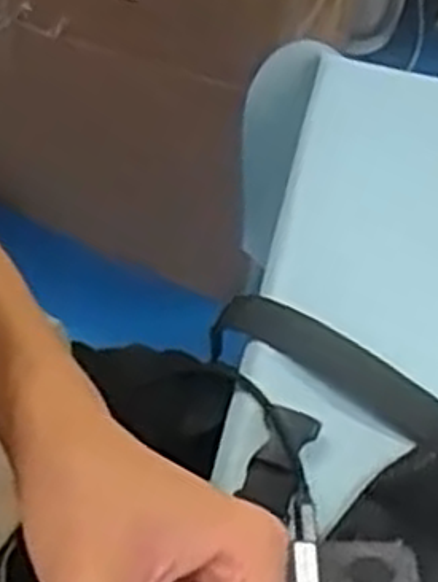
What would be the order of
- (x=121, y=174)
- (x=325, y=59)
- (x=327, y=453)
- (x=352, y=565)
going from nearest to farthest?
(x=352, y=565) < (x=327, y=453) < (x=325, y=59) < (x=121, y=174)

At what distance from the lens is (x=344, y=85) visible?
66.5cm

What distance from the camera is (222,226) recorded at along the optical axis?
121.2 cm

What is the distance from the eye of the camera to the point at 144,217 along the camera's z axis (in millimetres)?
1246

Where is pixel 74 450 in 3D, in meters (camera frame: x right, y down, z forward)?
(-0.051, 0.056, 0.367)

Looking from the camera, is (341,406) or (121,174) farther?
(121,174)

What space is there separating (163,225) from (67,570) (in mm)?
907

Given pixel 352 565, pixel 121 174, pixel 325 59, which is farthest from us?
pixel 121 174

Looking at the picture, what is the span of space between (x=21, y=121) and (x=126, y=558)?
3.088 ft

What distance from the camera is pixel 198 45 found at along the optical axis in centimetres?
89.6

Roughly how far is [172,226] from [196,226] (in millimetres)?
32

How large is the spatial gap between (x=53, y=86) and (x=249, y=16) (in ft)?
1.312

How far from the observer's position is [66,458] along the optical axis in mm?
364

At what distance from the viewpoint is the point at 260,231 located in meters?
0.907

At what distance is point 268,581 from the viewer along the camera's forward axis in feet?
1.173

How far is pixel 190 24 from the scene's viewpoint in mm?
878

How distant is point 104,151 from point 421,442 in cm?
73.8

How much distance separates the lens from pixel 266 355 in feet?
1.906

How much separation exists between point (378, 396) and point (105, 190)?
2.388 ft

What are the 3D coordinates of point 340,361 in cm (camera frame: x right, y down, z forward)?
(6.7, 3.9, 58.2)

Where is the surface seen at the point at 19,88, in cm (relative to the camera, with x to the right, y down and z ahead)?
(-24.0, -24.3, 119.6)

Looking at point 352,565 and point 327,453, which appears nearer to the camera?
point 352,565

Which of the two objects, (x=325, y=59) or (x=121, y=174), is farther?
(x=121, y=174)
